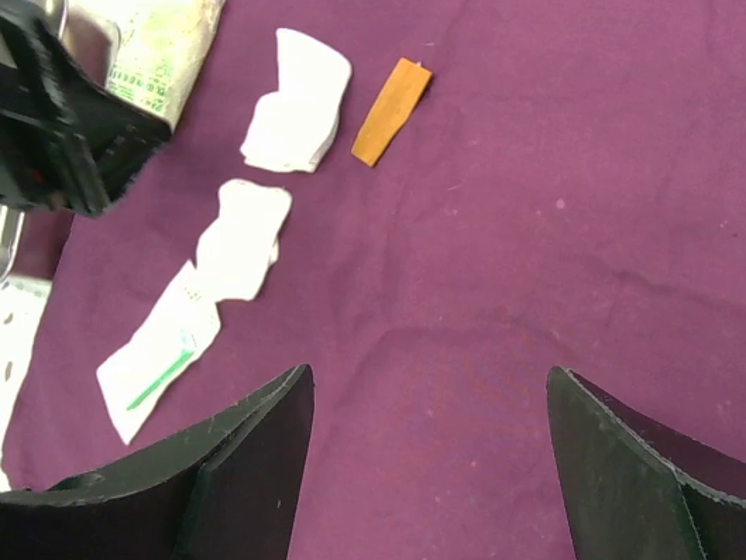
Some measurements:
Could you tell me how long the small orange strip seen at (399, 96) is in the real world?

That's around 5.7 cm.

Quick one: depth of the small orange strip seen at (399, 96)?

About 29.0 cm from the camera.

